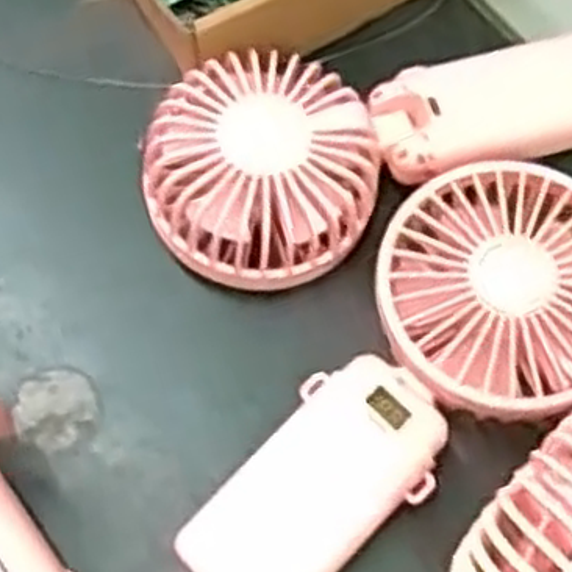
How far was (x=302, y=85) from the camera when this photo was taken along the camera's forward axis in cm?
40.1

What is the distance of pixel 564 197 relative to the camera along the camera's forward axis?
385mm

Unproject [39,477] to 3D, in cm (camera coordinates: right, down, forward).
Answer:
(-8.9, 6.8, 39.4)

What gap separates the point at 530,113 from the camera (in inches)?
16.26

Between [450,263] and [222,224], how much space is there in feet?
0.265

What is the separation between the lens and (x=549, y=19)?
1.516ft

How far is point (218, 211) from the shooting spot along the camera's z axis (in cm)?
38.3

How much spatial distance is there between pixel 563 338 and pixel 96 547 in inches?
6.94

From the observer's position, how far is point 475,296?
1.214 ft

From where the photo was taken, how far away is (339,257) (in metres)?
0.408

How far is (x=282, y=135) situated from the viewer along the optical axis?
38.8cm

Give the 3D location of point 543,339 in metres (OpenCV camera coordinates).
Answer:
(0.086, 0.017, 0.368)

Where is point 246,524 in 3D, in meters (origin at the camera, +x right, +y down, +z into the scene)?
(-0.013, 0.076, 0.358)

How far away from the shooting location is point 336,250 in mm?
403
